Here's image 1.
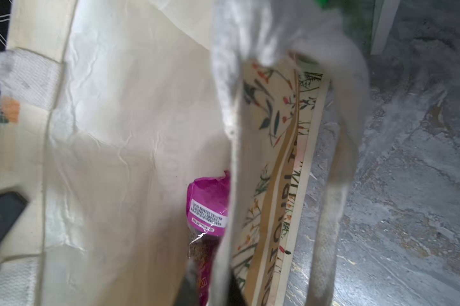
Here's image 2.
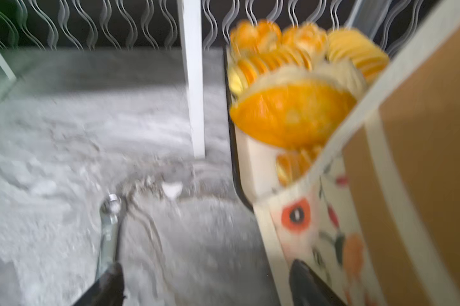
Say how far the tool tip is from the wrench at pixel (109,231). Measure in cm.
12.7 cm
